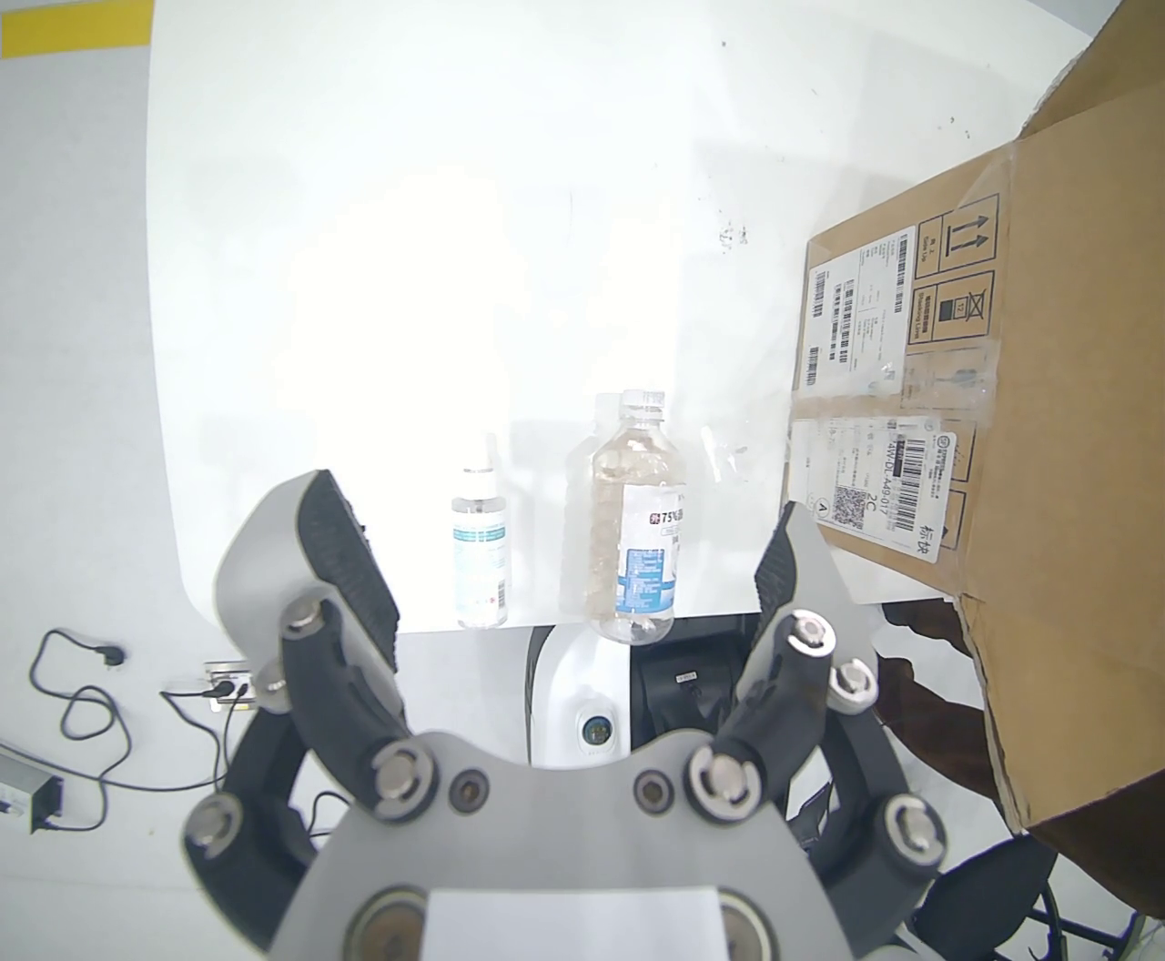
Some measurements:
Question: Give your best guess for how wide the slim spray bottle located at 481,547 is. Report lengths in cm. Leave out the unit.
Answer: 4

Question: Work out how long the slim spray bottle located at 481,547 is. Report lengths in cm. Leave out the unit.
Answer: 12

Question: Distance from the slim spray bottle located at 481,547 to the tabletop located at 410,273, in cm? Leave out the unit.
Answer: 20

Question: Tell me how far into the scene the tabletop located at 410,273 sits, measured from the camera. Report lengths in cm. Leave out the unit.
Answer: 30

